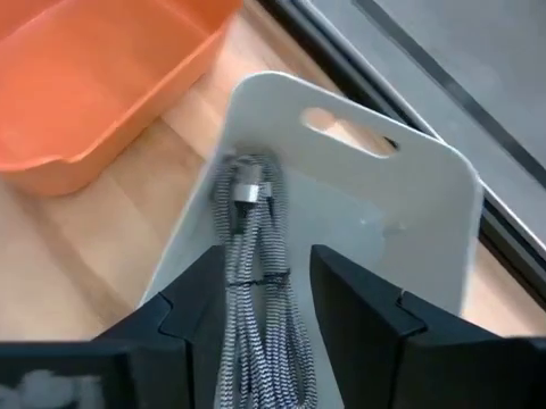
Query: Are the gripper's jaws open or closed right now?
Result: Open
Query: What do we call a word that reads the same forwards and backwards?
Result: A word that reads the same in both directions is called a palindrome.
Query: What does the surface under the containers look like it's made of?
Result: Light-coloured wood
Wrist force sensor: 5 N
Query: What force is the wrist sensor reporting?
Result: 5 N
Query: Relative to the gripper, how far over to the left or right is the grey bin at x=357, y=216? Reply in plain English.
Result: Around 2.7 inches right.
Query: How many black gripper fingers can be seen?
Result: Two
